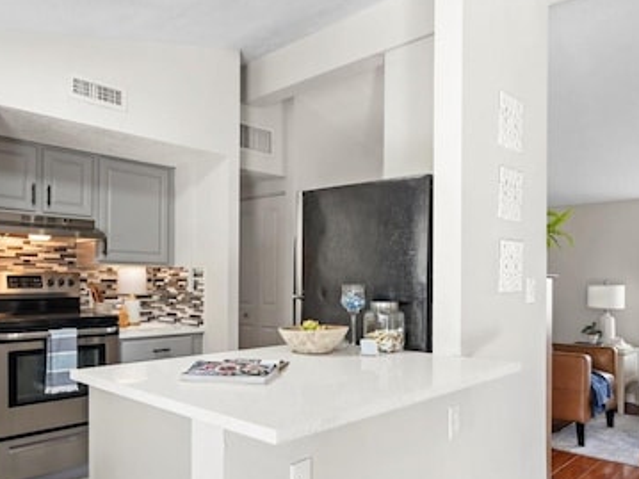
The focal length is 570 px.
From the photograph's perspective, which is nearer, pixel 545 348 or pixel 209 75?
pixel 545 348

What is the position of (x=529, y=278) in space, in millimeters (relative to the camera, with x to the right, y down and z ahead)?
(1009, 200, 2881)

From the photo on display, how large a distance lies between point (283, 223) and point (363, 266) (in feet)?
6.97

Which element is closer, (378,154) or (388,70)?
(388,70)

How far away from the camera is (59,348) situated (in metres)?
3.07

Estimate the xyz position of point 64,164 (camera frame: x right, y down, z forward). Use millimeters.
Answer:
(-1659, -484, 3597)

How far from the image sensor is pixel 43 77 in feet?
9.61

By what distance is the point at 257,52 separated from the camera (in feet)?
13.1

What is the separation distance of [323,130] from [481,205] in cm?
230

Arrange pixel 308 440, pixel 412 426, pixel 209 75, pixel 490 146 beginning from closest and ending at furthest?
pixel 308 440 < pixel 412 426 < pixel 490 146 < pixel 209 75

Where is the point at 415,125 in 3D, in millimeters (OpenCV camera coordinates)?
(517, -620, 3282)

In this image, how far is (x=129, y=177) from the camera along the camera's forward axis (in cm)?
397

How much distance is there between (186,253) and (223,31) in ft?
5.16

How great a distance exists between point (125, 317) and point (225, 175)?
1.29 meters

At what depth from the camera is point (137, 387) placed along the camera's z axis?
56.3 inches

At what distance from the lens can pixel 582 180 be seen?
605cm

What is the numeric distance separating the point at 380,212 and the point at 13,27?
78.8 inches

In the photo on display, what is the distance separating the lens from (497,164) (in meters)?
2.64

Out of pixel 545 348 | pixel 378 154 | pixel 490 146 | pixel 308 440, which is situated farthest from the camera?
pixel 378 154

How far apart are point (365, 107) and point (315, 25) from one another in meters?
0.82

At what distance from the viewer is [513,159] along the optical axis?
109 inches

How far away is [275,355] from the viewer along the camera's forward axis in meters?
2.04

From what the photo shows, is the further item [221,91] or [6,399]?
[221,91]
